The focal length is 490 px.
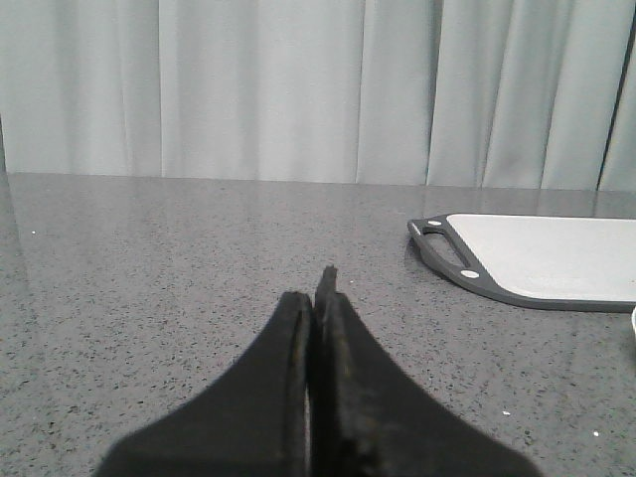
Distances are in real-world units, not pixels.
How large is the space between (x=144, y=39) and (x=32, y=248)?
381 mm

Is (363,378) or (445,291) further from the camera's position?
(445,291)

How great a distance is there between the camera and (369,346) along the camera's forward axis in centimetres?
9.3

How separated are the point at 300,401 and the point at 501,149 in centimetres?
78.0

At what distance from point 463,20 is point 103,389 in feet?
2.210

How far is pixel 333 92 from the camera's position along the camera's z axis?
750 millimetres

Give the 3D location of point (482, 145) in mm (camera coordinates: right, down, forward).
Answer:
(262, -114, 784)

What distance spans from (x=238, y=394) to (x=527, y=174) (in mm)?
820

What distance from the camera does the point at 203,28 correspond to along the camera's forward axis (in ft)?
2.366

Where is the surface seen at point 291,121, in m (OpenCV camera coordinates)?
(-0.043, -0.149, 0.766)

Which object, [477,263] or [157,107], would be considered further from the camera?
[157,107]

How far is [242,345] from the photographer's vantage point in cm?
32.4

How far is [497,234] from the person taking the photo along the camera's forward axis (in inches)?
21.63

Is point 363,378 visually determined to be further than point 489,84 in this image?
No

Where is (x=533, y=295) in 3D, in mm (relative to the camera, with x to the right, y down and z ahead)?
(172, 64, 395)

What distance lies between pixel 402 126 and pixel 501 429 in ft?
1.887

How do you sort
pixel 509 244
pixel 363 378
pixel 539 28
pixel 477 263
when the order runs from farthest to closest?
pixel 539 28 > pixel 509 244 > pixel 477 263 > pixel 363 378

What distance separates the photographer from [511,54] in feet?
2.419

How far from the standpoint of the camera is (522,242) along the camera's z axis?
52.2 centimetres

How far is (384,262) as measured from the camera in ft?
1.541

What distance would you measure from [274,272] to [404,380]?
36.3 centimetres

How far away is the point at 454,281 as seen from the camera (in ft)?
1.396

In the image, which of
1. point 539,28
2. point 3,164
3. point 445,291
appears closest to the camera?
point 445,291
